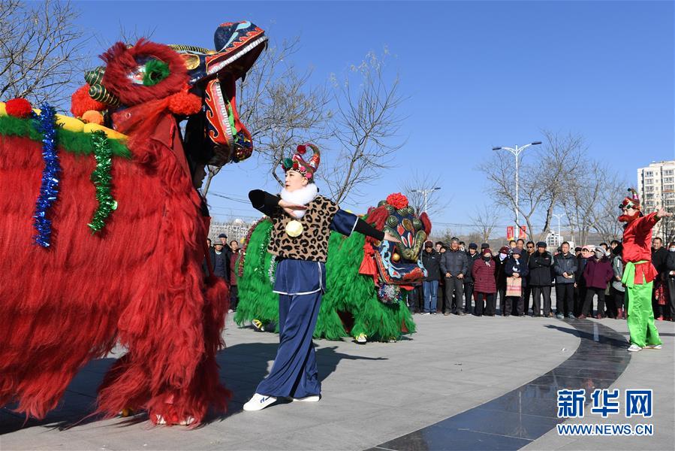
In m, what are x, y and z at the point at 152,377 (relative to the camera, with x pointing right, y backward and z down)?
(-1.12, -3.78, 0.92)

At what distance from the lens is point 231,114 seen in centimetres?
435

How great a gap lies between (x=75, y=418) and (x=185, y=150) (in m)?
1.99

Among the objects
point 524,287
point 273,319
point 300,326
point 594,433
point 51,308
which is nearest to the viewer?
point 51,308

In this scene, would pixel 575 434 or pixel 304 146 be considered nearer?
pixel 575 434

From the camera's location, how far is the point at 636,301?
312 inches

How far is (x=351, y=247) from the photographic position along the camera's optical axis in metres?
8.43

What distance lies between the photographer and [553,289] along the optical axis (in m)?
23.4

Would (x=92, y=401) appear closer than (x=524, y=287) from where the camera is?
Yes

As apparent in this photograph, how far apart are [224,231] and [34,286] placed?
32415mm

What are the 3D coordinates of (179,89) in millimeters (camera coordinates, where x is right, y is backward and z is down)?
(-1009, -4008, -868)

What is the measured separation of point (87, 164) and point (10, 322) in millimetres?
937

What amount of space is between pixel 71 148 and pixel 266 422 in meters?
2.12

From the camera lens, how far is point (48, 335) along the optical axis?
135 inches

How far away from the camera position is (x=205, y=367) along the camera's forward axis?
408cm

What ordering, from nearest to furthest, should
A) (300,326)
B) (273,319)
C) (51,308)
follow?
(51,308)
(300,326)
(273,319)

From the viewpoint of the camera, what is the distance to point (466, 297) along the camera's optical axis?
1490 cm

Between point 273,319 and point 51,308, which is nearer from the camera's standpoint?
point 51,308

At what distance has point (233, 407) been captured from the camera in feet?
15.1

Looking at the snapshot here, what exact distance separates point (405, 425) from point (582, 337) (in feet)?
21.2

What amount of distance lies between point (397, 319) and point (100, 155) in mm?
5774

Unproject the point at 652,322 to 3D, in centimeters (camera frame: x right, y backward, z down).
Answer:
(404, -805, 124)

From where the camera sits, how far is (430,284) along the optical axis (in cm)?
1452
